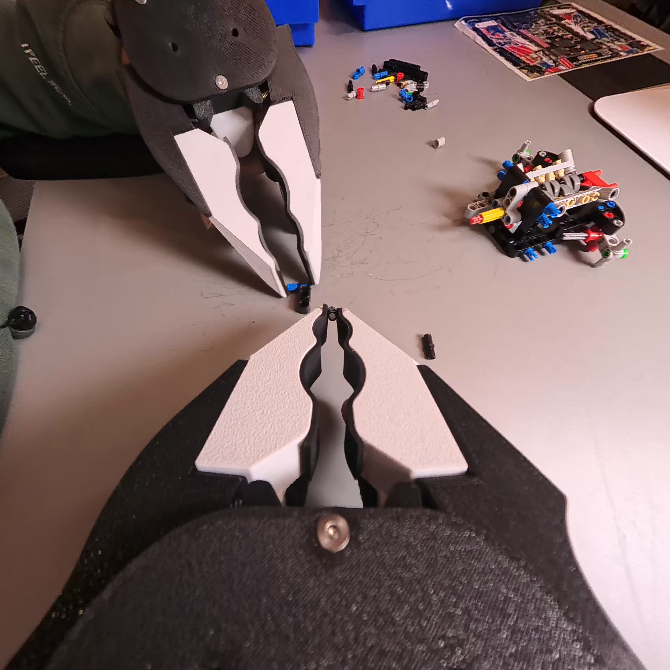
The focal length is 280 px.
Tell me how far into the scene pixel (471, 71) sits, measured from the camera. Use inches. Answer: about 13.1in
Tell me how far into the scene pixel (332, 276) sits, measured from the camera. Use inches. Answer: about 8.1in
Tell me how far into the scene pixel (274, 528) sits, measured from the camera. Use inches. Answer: about 2.0in
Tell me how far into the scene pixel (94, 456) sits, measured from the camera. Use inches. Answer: about 6.0in
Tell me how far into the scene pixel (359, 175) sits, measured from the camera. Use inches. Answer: about 10.0in
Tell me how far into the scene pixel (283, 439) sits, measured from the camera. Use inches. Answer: about 2.7in
